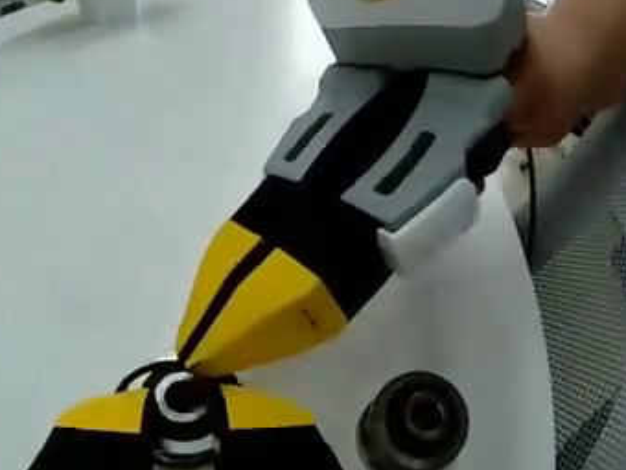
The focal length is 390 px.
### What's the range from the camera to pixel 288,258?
about 11.1 cm

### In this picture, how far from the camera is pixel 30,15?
about 71.8 cm

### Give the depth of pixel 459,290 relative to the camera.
about 20.9 cm

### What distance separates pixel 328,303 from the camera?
about 10.6 cm

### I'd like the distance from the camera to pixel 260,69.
about 41.9 cm

